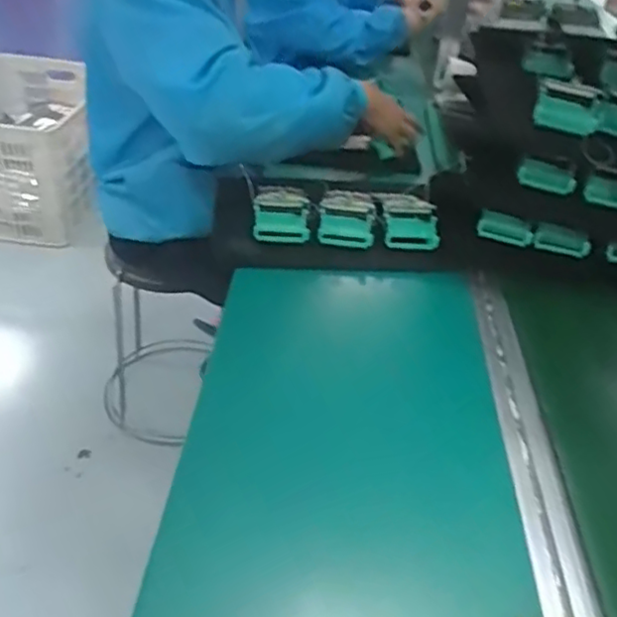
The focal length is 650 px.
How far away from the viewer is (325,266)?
35.49 inches

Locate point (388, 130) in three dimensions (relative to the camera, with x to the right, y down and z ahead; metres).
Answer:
(0.135, -0.301, 1.108)

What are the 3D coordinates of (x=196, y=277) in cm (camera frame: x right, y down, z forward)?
(-21.5, -6.0, 126.4)

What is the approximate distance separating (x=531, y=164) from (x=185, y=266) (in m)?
0.688

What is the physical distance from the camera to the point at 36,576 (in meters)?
1.413

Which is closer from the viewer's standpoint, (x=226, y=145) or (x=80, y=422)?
(x=226, y=145)

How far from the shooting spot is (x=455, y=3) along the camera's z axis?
1423 mm

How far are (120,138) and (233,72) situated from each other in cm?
48.3

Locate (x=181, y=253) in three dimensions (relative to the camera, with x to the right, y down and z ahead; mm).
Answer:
(-243, -105, 1247)

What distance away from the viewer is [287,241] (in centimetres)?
90.0

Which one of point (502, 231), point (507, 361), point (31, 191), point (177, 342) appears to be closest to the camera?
point (507, 361)

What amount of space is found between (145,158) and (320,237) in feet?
1.540

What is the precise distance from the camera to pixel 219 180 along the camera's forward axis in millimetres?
1029

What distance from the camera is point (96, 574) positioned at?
1461mm

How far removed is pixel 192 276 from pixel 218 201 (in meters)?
0.255

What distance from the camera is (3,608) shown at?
138.8 cm

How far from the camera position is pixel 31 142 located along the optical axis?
2091mm

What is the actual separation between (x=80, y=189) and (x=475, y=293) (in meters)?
1.849

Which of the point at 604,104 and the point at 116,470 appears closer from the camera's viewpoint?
the point at 604,104

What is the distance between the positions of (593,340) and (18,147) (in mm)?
1918

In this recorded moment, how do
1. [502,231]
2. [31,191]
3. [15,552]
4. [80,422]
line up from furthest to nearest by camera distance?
[31,191]
[80,422]
[15,552]
[502,231]

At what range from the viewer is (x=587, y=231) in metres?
0.881

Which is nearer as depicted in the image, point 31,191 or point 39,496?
point 39,496
